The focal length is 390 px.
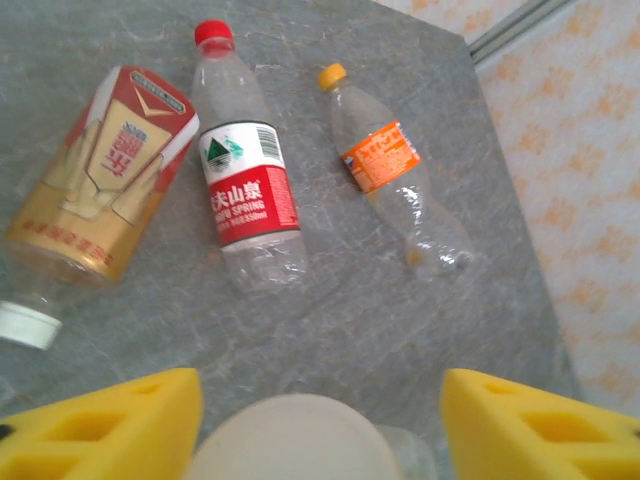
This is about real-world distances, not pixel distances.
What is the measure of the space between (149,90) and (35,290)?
0.148 meters

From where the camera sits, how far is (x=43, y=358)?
0.789ft

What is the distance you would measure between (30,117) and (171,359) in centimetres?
19.6

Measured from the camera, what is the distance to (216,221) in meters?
0.308

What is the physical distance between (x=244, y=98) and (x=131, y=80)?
0.087m

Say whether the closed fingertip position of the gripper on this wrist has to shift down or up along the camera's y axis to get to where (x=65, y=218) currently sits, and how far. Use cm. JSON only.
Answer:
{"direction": "up", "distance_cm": 4.7}

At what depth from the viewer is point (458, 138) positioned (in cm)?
60.2

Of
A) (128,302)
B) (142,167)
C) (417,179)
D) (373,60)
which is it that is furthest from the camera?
(373,60)

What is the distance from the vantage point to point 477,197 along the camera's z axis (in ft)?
1.937

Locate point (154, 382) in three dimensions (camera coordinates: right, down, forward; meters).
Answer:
(-0.034, 0.030, 0.082)

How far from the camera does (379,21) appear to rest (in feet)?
1.843

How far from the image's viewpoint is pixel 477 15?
66.3 cm

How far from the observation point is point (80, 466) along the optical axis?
0.179 ft

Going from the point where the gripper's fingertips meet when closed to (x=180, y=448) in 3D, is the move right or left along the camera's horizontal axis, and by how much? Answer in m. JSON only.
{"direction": "left", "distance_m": 0.029}

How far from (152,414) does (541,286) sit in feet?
2.266

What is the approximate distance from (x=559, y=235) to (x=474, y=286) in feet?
0.855

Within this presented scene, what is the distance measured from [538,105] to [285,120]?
51.6cm

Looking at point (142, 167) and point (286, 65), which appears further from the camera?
point (286, 65)

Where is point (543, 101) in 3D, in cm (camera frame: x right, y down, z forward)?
(39.6, -24.2, 67.6)

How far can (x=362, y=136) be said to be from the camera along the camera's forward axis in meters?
0.392

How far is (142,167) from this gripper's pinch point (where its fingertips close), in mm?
201

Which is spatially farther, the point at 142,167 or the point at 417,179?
the point at 417,179

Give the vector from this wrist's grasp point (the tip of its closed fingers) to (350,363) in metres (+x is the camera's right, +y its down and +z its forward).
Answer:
(0.032, 0.082, 0.281)

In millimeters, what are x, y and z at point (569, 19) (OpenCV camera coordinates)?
(414, -360, 634)

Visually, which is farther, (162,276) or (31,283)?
(162,276)

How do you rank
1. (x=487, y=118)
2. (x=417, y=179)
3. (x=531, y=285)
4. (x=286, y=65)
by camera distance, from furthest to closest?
(x=487, y=118) → (x=531, y=285) → (x=286, y=65) → (x=417, y=179)

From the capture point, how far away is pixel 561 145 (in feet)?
2.157
